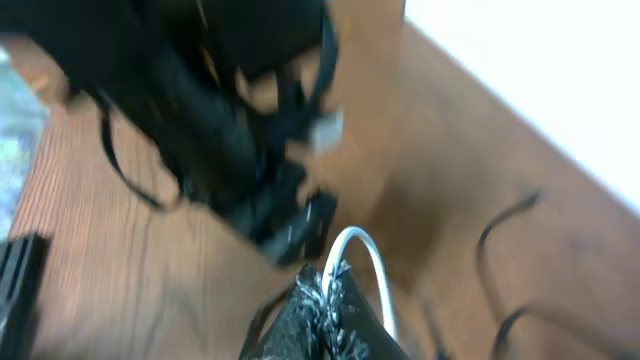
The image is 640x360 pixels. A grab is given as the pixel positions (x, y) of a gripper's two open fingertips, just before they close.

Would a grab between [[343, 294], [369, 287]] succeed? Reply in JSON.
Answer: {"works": false, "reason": "misses"}

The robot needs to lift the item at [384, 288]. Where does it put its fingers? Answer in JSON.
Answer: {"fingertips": [[368, 283], [396, 278]]}

